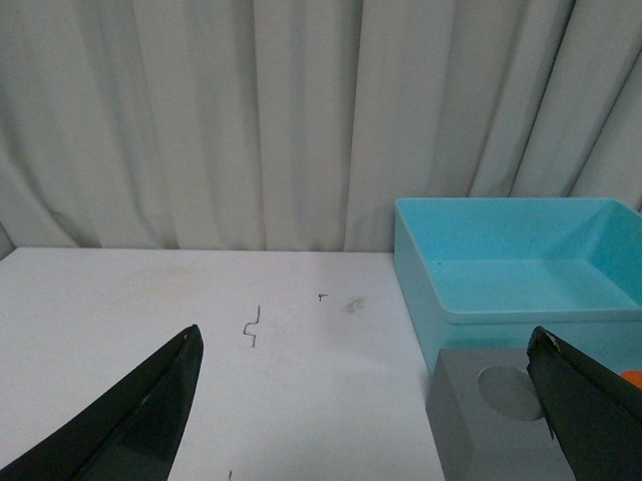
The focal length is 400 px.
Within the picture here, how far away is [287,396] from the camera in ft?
1.279

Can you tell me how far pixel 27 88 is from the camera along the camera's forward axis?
0.472m

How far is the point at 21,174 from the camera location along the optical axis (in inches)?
21.04

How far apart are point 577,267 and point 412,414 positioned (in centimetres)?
37.9

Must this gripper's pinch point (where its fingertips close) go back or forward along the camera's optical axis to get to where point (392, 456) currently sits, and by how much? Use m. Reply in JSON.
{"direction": "forward", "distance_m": 0.236}

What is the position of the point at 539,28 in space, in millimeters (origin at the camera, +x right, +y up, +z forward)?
(235, 235, 427)

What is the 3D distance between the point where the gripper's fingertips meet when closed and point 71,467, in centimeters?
6.4

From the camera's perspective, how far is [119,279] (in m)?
0.549

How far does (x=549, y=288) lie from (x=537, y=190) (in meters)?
0.134

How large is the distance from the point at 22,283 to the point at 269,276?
336mm

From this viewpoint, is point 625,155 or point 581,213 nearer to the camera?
point 625,155

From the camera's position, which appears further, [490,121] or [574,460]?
[490,121]

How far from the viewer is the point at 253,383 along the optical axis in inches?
15.85

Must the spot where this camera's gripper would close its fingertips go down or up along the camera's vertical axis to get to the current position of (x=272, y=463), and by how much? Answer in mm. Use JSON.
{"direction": "down", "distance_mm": 160}

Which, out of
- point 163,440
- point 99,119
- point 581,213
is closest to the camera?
point 163,440

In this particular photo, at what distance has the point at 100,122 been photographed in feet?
1.572

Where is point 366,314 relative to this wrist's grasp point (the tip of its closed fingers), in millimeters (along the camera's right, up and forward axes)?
(47, -61, 391)

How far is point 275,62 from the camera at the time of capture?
44.3cm

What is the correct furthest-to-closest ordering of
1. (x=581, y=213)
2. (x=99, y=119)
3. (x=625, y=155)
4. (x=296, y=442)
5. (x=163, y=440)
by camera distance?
(x=581, y=213), (x=625, y=155), (x=99, y=119), (x=296, y=442), (x=163, y=440)

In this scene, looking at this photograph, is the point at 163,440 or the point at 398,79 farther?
the point at 398,79

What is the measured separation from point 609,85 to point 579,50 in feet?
0.208

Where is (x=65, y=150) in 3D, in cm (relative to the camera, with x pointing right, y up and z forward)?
(-32.8, 12.3, 51.0)

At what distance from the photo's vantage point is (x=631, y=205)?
55.9 centimetres

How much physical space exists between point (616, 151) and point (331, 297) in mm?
409

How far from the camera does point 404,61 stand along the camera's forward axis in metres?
0.443

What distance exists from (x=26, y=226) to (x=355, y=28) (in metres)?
0.542

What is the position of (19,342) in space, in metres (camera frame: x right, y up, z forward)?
(-0.341, -0.108, 0.449)
